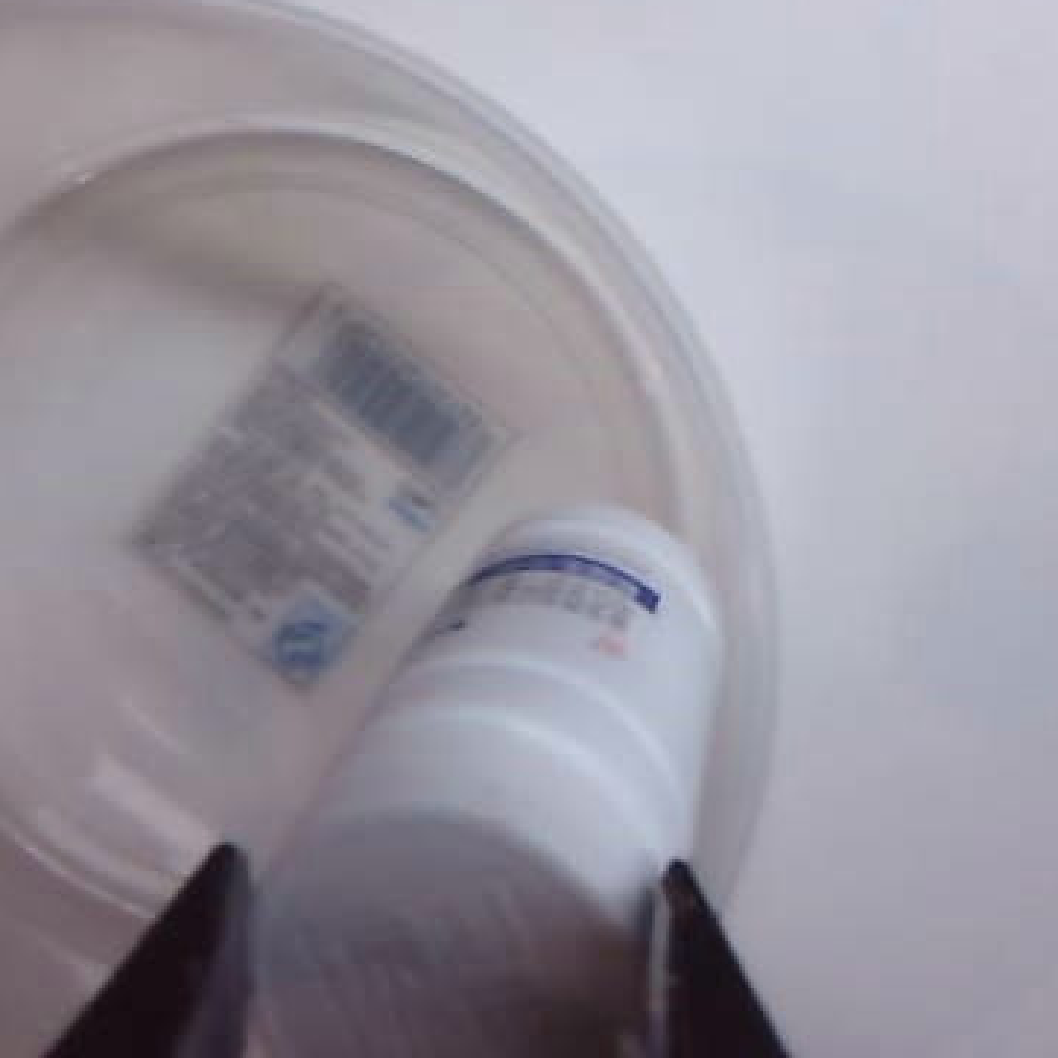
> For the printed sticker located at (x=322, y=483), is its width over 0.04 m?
Yes
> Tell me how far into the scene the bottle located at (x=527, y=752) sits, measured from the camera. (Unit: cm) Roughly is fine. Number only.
11
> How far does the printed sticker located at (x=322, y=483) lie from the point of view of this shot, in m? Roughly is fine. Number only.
0.23
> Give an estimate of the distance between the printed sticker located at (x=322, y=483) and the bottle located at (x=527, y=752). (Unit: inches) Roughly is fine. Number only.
5
